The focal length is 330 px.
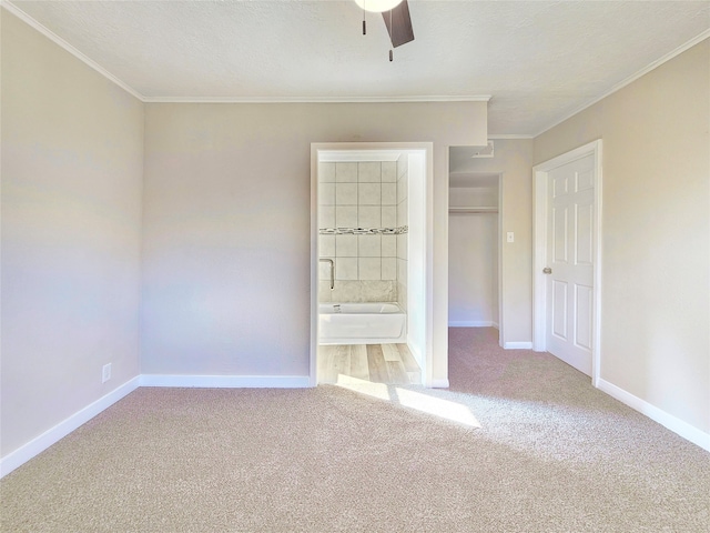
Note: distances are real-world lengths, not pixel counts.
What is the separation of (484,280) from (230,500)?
175 inches

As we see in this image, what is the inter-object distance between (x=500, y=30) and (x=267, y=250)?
84.0 inches

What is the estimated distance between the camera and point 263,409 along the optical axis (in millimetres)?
2369

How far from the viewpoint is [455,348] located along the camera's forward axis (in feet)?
12.6

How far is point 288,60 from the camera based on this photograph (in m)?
2.15

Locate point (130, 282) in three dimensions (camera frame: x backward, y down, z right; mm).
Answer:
(-2609, 128, -1781)

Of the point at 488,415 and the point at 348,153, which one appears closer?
the point at 488,415

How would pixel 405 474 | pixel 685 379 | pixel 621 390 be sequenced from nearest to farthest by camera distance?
pixel 405 474 < pixel 685 379 < pixel 621 390

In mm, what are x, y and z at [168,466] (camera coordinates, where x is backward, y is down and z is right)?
(-1732, 1054, -984)

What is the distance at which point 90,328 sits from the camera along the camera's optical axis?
2.23m

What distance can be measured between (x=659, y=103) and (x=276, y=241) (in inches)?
113

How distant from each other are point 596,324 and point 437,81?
7.68 feet

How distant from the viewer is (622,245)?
8.16 ft

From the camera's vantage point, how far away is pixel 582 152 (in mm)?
2908

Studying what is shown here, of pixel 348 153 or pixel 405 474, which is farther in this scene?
pixel 348 153

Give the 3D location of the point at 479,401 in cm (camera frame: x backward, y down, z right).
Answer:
(-248, 102, 94)

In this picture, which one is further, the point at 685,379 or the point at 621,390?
the point at 621,390

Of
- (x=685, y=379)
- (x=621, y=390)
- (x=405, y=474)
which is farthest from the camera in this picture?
(x=621, y=390)

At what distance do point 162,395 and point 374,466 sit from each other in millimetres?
1812

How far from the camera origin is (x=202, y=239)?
272 cm

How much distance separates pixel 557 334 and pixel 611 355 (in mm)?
861

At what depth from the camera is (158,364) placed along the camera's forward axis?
2756 mm

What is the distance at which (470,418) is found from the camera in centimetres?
224
